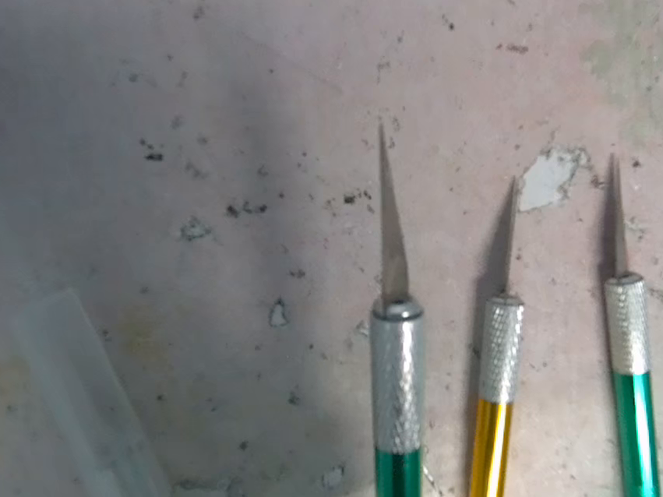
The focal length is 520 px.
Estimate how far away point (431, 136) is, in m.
0.100
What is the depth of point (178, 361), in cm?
9.9
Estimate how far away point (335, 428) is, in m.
0.108
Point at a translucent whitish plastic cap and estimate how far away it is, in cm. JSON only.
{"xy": [61, 344], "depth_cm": 9.3}
